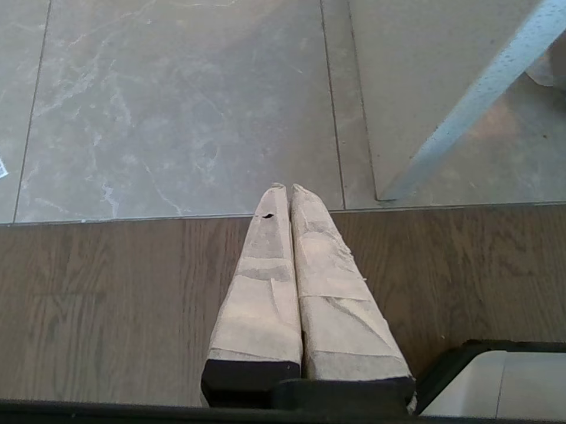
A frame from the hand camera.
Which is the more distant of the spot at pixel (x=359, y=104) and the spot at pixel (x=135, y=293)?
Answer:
Comparing how far the spot at pixel (x=359, y=104) and the spot at pixel (x=135, y=293) are from the camera, the farther is the spot at pixel (x=359, y=104).
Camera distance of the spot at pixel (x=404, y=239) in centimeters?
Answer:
The spot at pixel (x=404, y=239) has a depth from the camera of 71.8 centimetres.
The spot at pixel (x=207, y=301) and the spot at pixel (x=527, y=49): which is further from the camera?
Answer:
Given the spot at pixel (x=207, y=301) and the spot at pixel (x=527, y=49), the farther one from the lens is the spot at pixel (x=207, y=301).
